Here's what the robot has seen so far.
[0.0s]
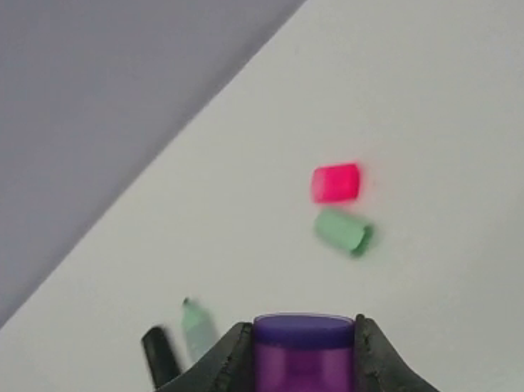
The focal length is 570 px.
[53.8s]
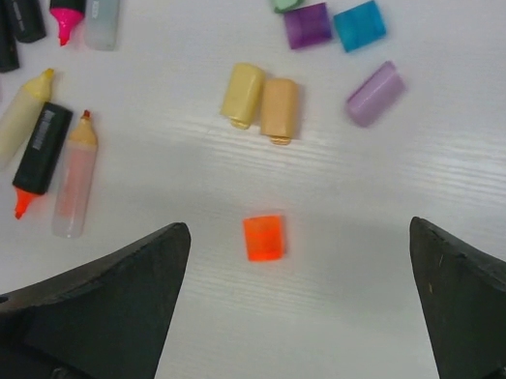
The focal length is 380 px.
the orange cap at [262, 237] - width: 2.8 cm
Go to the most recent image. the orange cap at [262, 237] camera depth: 27.0 cm
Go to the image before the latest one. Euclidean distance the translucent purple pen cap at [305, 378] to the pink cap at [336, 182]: 26.2 cm
